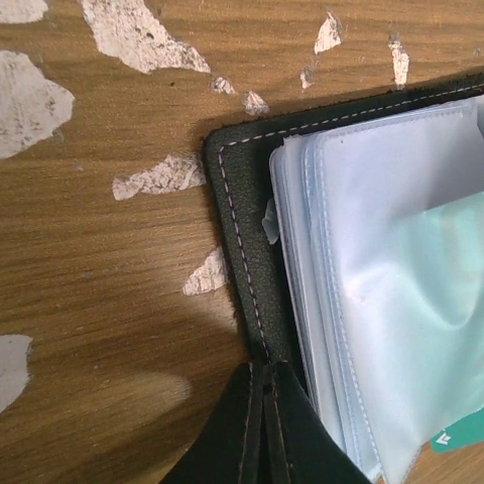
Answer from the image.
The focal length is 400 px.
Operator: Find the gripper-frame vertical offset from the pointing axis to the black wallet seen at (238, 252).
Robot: up 3.3 cm
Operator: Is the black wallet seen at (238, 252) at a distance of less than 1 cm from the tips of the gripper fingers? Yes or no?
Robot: no
